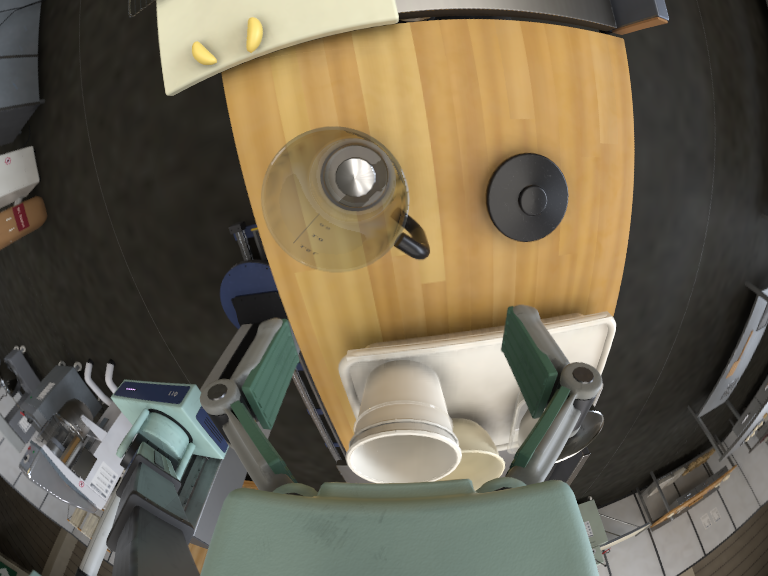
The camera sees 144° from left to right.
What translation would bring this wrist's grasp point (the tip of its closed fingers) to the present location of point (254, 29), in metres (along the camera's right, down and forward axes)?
(-0.188, -0.383, 0.159)

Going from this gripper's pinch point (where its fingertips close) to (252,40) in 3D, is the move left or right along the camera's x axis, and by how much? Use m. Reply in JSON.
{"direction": "left", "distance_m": 0.191}

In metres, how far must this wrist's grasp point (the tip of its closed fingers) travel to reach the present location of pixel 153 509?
0.320

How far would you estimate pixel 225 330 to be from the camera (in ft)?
5.698

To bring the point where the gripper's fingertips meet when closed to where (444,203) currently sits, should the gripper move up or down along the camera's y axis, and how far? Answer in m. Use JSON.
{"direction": "up", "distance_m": 0.155}

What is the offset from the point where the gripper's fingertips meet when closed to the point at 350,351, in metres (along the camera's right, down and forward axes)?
(-0.065, 0.090, 0.391)

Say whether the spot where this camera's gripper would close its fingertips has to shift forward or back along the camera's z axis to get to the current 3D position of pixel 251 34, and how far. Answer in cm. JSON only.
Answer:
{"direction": "forward", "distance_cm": 16.1}

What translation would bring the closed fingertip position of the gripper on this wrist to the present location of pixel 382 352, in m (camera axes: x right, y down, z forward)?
(-0.009, 0.088, 0.374)

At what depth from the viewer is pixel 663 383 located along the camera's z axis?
6.445ft

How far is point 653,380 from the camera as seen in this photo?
193.2 cm

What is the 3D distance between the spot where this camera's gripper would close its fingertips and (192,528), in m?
0.321

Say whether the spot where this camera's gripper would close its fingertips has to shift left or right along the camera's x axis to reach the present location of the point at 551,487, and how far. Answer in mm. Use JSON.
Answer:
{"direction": "right", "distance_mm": 25}

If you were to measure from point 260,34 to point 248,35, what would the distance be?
0.017 m

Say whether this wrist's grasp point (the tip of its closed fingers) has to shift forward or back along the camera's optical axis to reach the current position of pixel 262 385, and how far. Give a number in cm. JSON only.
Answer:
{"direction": "back", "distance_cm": 3.4}

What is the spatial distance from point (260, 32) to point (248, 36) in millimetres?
18

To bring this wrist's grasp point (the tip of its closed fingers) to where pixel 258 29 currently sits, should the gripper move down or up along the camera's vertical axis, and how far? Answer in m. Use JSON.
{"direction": "up", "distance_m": 0.385}

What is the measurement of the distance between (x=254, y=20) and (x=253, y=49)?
48 millimetres

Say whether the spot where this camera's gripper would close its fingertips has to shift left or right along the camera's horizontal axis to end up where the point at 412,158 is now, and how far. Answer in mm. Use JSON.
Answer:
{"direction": "right", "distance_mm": 37}

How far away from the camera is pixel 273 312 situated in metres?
1.348

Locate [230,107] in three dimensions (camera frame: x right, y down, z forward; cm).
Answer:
(-24.8, -29.2, 39.3)
